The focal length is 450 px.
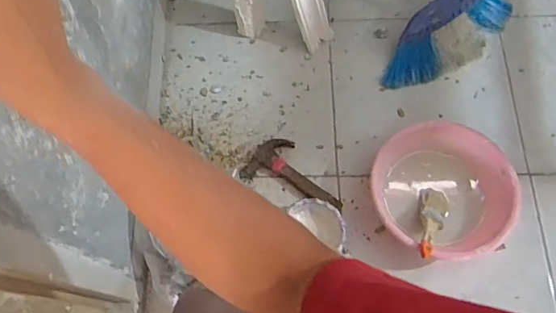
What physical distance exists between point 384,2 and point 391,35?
13.3 centimetres

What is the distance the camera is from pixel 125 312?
82.6 centimetres

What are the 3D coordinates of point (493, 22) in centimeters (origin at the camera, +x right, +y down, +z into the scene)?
(50.6, -31.5, 110.0)

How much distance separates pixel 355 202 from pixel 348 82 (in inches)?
11.76

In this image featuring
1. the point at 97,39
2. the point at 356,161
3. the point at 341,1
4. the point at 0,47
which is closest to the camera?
the point at 0,47

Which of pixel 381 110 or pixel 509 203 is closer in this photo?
pixel 509 203

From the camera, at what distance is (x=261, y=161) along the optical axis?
0.978 metres

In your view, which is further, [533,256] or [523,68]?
[523,68]

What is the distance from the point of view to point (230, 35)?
45.32 inches

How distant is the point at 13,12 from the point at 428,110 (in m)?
0.929

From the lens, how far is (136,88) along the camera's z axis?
881 mm

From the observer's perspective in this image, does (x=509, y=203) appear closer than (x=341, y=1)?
Yes

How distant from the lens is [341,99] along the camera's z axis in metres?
1.063

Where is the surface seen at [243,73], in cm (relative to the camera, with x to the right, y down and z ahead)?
(-8.2, -19.8, 107.8)

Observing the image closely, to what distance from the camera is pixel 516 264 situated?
89.3cm

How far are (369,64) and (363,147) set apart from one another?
8.20 inches

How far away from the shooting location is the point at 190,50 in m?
1.096

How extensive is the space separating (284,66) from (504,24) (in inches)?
21.11

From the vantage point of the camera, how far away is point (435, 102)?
104.8cm

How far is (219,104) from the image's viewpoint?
3.449ft

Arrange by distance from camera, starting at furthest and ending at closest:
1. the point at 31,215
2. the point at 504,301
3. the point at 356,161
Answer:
the point at 356,161 → the point at 504,301 → the point at 31,215

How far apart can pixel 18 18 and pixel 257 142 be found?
77.4 centimetres

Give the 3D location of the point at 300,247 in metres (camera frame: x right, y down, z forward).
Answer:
(0.018, 0.074, 0.367)
